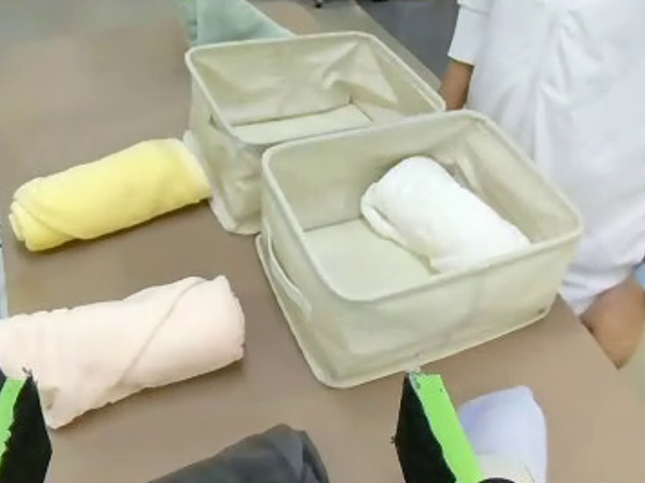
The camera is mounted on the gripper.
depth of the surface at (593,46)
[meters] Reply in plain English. The surface at (593,46) sits 0.653 metres from the camera.
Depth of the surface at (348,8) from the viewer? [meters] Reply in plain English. The depth of the surface at (348,8) is 3.163 metres.
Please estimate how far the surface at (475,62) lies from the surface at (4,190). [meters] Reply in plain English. The surface at (4,190) lies at a distance from the surface at (475,62) of about 0.671 metres.
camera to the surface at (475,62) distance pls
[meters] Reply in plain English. From the look of it, the surface at (475,62) is 0.899 metres from the camera.
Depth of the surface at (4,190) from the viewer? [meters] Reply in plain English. Measured from the camera, the surface at (4,190) is 0.782 metres away.
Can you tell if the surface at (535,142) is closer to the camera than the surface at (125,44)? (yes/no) yes
